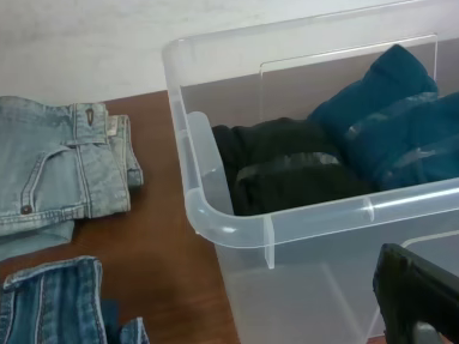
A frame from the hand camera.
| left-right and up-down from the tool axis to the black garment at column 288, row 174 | right 3.1 in, down 3.8 in |
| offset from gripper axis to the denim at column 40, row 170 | left 5.9 in, down 5.4 in |
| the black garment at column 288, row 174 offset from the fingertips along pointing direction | 7.6 in |
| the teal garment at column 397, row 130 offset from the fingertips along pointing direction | 8.4 in |
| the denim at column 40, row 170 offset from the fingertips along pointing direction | 10.3 in |
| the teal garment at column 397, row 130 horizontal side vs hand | right |
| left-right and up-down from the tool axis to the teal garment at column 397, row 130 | right 6.7 in, down 2.6 in |
